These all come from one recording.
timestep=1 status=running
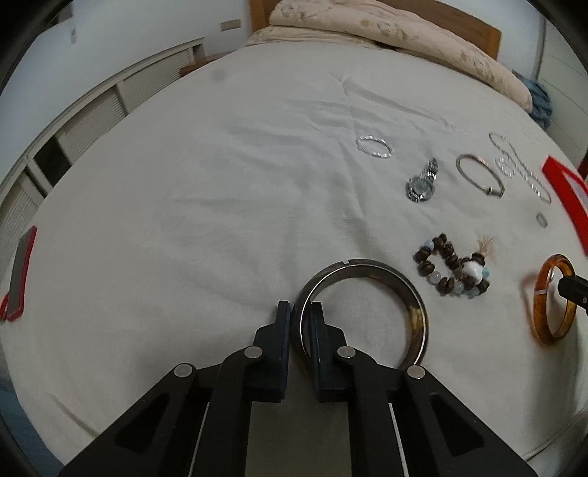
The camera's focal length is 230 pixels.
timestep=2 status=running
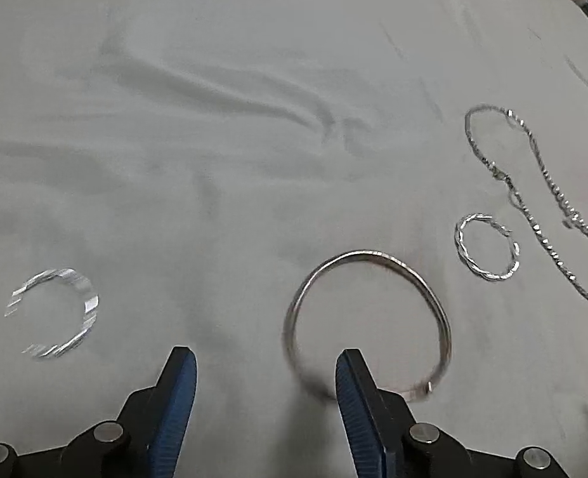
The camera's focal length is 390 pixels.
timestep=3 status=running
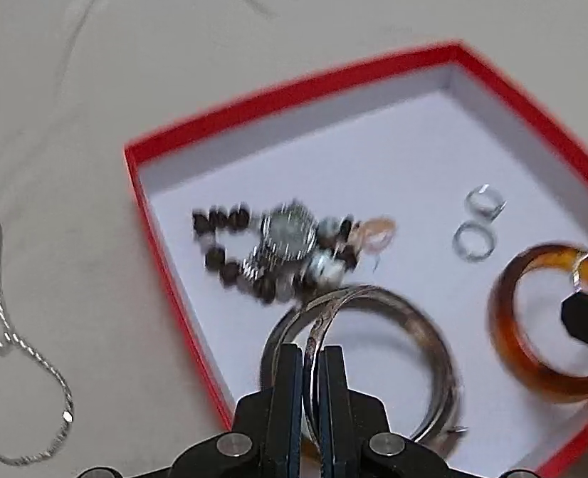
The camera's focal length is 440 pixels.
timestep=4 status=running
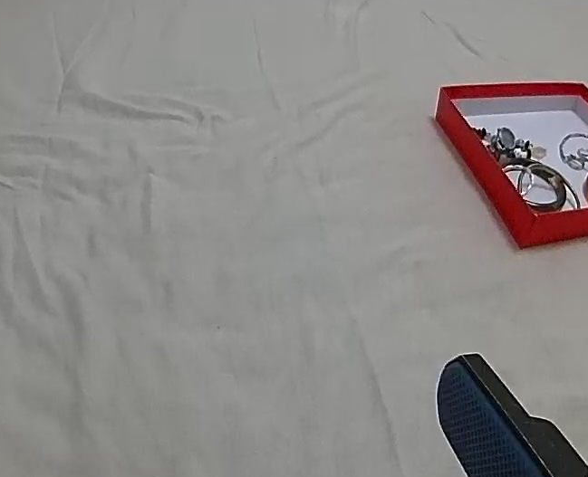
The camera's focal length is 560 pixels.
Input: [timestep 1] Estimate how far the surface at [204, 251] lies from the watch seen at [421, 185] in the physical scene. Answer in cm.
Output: 18.9
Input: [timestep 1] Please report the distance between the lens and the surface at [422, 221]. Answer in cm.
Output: 15.7
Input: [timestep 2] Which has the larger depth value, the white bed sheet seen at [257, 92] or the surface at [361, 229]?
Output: white bed sheet seen at [257, 92]
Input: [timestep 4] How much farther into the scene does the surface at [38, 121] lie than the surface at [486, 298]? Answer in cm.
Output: 13.2
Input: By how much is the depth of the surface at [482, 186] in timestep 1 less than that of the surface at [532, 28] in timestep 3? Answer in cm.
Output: 15.9
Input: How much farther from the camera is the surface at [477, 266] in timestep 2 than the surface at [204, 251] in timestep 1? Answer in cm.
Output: 3.0
